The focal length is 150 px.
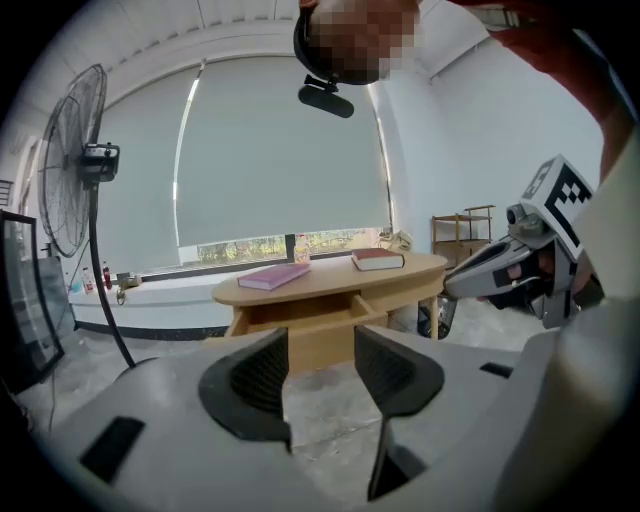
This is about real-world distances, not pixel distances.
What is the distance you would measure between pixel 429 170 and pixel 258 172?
1481 millimetres

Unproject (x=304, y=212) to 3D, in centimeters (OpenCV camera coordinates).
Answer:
(-13.6, -29.8, 109.6)

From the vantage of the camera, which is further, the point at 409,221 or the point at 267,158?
the point at 409,221

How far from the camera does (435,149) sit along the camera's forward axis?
3.784 ft

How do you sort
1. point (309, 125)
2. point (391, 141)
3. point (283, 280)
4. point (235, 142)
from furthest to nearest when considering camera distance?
point (391, 141)
point (309, 125)
point (235, 142)
point (283, 280)

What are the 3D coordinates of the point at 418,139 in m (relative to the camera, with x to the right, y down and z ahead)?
(0.881, -1.048, 1.073)

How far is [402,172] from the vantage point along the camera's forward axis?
1.124 metres

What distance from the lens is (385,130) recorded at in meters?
1.148

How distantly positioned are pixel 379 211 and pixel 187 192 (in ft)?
5.046

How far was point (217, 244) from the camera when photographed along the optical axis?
108.6 cm

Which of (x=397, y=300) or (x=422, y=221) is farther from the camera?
(x=422, y=221)

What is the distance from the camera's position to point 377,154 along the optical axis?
1.196 metres

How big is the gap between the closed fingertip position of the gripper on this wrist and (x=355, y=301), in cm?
35.5

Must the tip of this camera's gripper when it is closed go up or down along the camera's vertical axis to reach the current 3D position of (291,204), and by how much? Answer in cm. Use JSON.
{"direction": "up", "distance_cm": 40.3}

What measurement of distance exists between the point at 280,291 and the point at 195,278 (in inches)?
35.55

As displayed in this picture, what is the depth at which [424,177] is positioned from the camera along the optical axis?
114.0 cm

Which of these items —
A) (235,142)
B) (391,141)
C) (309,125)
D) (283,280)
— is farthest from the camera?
(391,141)

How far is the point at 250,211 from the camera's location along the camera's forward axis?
985mm

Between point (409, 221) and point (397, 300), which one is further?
point (409, 221)

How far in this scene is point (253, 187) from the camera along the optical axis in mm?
964

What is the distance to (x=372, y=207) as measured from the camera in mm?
1256

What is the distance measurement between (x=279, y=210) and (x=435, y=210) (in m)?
1.403

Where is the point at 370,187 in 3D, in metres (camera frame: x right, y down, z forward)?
(0.410, -0.564, 1.222)

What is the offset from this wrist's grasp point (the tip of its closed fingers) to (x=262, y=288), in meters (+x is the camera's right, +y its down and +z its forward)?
(-0.199, 0.060, 0.344)

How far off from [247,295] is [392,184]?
4.663 feet

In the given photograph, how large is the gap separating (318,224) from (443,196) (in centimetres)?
131.0

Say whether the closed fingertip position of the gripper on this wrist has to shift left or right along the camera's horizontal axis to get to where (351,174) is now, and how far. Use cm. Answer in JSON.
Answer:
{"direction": "right", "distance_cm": 22.5}
